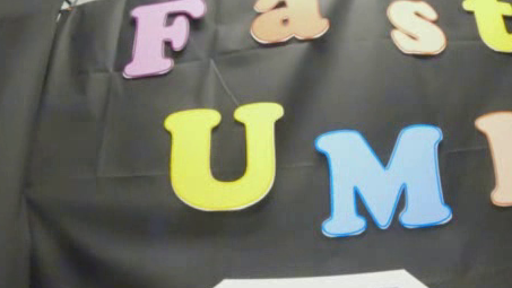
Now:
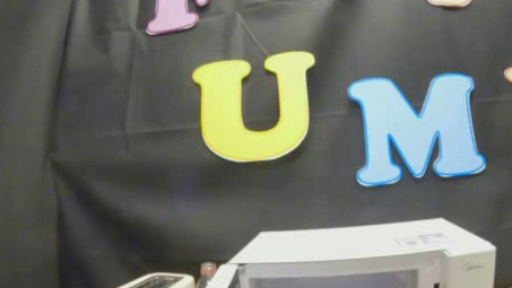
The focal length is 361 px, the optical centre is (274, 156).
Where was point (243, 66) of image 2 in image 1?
[213, 115]
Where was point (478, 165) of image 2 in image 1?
[444, 216]
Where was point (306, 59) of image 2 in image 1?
[276, 110]
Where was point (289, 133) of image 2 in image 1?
[255, 185]
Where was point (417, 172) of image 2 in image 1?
[382, 223]
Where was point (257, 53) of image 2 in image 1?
[227, 103]
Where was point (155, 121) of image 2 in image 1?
[126, 166]
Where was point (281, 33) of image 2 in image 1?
[253, 82]
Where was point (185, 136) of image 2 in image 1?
[155, 182]
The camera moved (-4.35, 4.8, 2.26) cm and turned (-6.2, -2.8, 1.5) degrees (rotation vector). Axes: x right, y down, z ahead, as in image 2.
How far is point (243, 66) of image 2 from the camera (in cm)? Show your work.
Match in image 1: (213, 115)
Lens distortion: too large to triangulate
Estimated depth ~ 103.9 cm
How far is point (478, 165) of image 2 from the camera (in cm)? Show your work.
Match in image 1: (444, 216)
Lens distortion: too large to triangulate
Estimated depth ~ 91.4 cm
